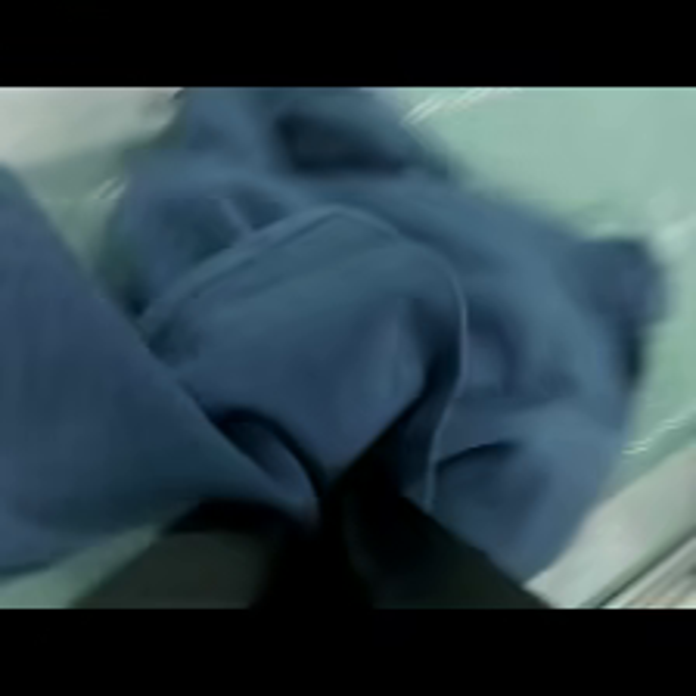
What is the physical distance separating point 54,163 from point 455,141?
205 mm

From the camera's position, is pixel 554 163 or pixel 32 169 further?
pixel 554 163

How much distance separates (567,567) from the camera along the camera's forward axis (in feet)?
1.388

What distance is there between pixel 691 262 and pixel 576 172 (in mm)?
116

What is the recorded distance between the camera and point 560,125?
43.7 cm

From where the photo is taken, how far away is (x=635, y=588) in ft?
1.481

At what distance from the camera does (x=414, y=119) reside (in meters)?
0.377

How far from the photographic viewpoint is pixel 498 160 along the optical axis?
409 millimetres

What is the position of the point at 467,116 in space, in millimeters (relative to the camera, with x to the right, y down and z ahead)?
(76, -130, 398)

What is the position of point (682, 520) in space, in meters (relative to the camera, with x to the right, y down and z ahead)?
(0.228, 0.103, 0.476)

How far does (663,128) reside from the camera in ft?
1.594

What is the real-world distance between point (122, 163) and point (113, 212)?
0.070 feet

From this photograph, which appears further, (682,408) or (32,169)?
(682,408)

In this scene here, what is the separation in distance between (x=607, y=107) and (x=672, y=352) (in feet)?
0.525

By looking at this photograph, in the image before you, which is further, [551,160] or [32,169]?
[551,160]

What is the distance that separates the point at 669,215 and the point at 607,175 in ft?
0.202

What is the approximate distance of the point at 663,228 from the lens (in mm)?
480

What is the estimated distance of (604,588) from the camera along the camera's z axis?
1.443 ft

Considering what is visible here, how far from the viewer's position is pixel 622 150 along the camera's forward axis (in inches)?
18.29

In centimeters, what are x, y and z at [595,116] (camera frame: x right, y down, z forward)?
(16.4, -14.8, 45.3)

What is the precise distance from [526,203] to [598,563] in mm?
213
